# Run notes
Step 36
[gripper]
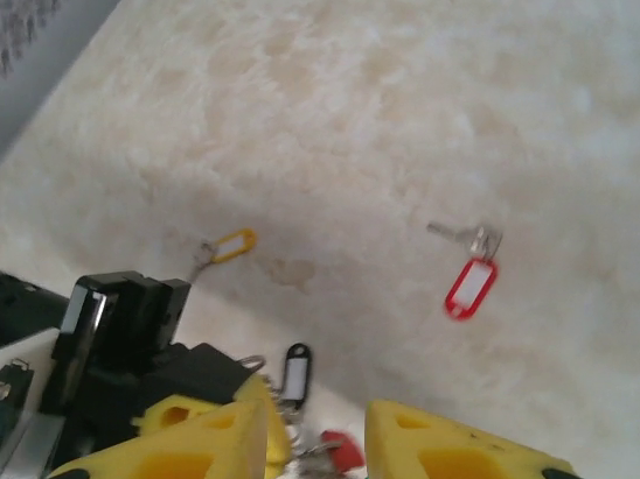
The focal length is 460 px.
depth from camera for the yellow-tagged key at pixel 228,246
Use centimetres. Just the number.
41.4
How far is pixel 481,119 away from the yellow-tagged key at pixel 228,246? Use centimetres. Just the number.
24.0
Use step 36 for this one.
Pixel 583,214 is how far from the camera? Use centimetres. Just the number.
31.2
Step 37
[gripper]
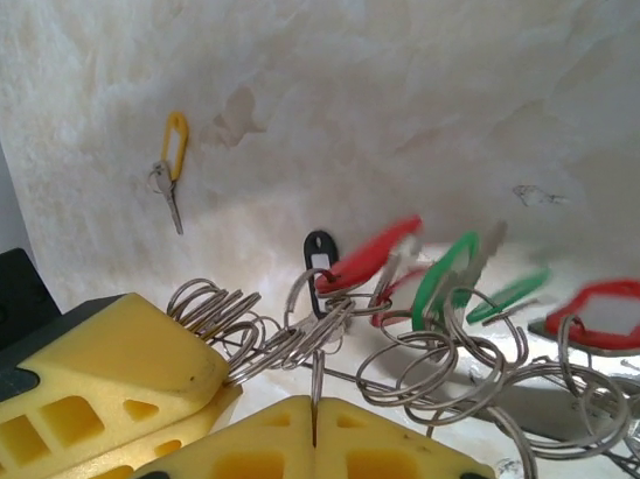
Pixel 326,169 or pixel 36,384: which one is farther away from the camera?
pixel 326,169
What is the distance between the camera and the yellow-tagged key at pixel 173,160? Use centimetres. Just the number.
30.6
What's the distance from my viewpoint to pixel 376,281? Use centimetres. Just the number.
21.2
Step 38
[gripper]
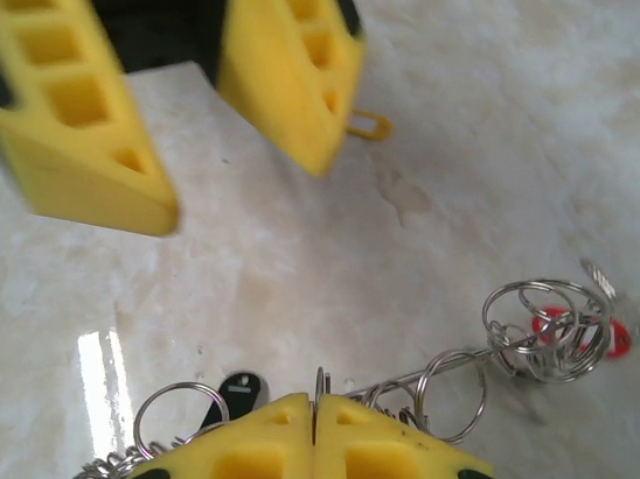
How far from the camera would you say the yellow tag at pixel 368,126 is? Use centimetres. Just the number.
33.6
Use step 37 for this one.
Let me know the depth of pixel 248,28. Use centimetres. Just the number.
23.0
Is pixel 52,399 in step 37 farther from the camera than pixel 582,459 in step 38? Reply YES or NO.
NO
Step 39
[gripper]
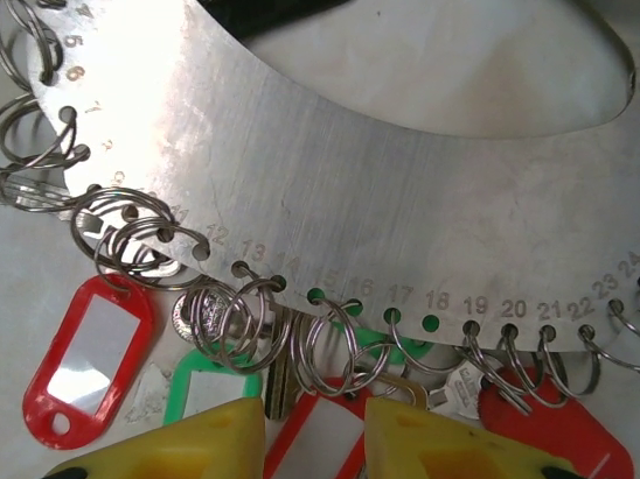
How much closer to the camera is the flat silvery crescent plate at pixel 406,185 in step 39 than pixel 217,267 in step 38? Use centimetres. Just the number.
16.3
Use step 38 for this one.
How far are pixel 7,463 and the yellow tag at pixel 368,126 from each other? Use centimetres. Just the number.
29.8
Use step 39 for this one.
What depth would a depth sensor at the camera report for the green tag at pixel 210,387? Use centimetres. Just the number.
11.8
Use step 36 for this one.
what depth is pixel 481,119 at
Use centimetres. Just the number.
37.3
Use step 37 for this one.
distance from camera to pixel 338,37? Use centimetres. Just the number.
19.4
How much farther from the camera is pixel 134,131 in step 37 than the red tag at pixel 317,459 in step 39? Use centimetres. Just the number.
21.7
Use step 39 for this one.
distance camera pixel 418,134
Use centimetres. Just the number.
12.0
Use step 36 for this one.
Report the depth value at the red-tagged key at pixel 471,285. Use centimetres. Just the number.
31.8
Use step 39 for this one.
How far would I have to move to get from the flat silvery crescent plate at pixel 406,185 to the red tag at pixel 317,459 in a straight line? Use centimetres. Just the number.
7.6
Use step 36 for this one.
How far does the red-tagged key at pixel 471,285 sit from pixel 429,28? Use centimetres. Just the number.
25.9
